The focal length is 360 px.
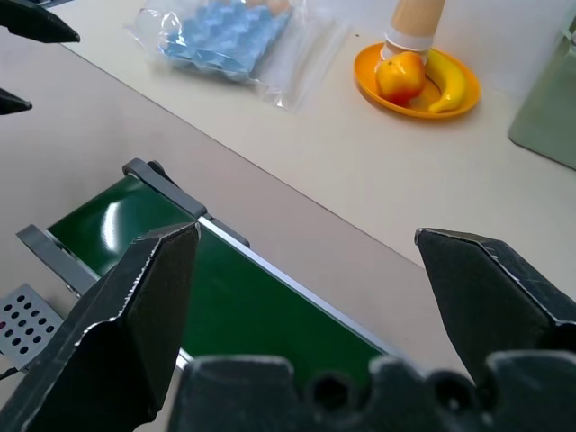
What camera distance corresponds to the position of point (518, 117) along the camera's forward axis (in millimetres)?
494

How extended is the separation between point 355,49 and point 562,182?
0.38 m

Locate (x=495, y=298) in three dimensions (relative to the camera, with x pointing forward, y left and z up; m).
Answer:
(0.069, -0.041, -0.016)

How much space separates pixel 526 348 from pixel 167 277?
69 millimetres

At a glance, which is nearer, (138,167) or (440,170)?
(138,167)

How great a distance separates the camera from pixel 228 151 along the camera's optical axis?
1.454 ft

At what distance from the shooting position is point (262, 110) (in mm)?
499

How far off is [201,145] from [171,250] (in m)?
0.39

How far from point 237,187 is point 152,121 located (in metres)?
0.16

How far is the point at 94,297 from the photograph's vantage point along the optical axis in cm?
6.2

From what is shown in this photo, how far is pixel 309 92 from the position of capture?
534mm

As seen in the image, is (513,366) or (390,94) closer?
(513,366)

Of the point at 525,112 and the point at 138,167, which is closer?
the point at 138,167

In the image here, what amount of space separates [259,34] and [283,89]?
0.394ft

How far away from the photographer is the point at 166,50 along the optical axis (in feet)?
1.70

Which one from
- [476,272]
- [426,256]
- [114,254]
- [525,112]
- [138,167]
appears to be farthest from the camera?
[525,112]

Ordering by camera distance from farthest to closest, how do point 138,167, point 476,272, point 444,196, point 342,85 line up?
point 342,85 → point 444,196 → point 138,167 → point 476,272

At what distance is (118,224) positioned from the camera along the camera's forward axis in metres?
0.28

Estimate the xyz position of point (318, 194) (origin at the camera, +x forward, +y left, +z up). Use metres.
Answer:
(0.413, -0.039, 0.025)

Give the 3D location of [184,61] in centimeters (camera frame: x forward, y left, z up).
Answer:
(51.6, 14.5, 22.6)

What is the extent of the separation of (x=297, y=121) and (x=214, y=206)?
0.602 feet

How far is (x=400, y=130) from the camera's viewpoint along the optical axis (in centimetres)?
49.8

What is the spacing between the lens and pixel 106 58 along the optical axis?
0.54 meters
